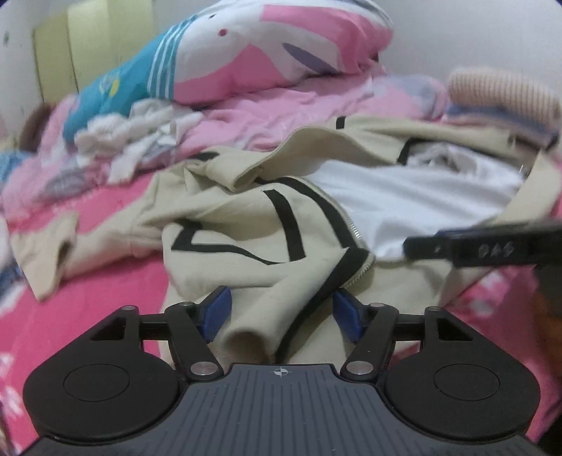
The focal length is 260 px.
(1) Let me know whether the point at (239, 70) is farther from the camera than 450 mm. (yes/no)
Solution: yes
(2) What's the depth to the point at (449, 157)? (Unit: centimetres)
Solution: ~31.1 cm
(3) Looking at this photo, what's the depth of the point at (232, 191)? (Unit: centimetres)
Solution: ~33.9 cm
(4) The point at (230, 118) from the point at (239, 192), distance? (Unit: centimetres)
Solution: ~30.4 cm
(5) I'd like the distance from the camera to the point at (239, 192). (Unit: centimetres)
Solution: ~34.3 cm
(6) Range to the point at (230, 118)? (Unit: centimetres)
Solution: ~55.8 cm
